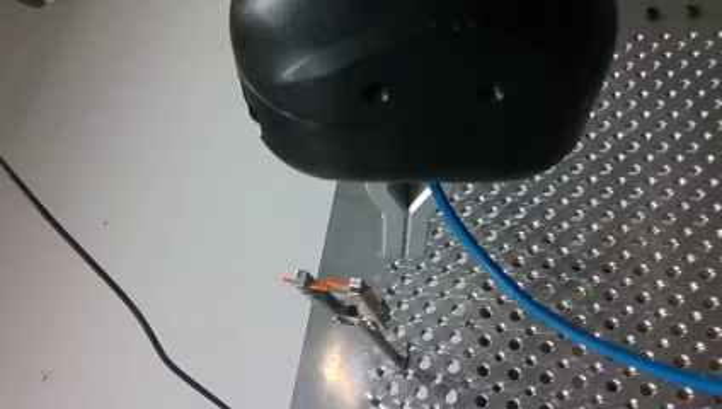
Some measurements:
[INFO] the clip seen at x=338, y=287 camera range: 0.226m
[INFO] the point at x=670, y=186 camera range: 0.375m
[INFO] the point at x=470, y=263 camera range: 0.384m
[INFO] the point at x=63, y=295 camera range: 1.277m
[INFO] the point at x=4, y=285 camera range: 1.339m
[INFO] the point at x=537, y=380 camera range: 0.339m
